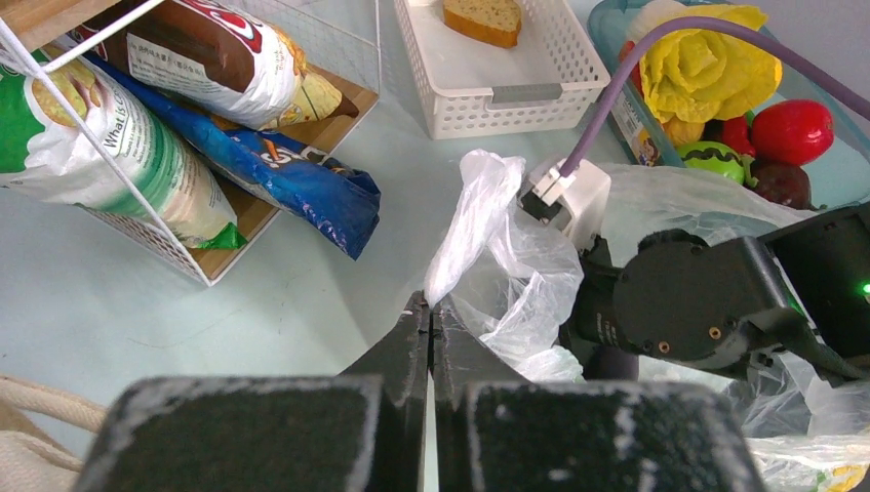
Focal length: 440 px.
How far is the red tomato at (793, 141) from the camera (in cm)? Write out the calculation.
Real size ≈ 7.1 cm
Edges: (793, 100), (793, 165)
Size in the image = 165 − 100 = 65 px
Depth = focal length × real size / size in the image = 440 × 7.1 / 65 = 48.1 cm
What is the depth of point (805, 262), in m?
0.23
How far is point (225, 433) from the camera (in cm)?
3.2
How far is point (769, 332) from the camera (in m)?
0.20
